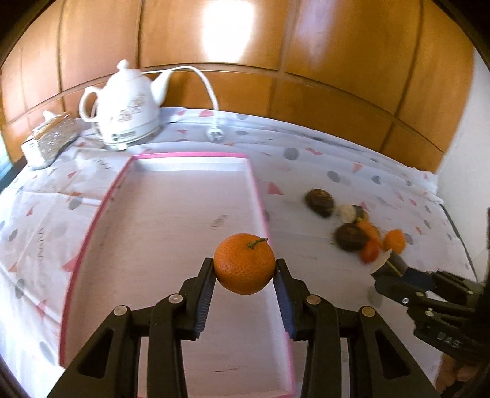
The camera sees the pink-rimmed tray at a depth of 27 centimetres.
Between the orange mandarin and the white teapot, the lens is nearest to the orange mandarin.
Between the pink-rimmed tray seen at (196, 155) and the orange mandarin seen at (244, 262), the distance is 22 centimetres.
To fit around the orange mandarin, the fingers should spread 4 centimetres.
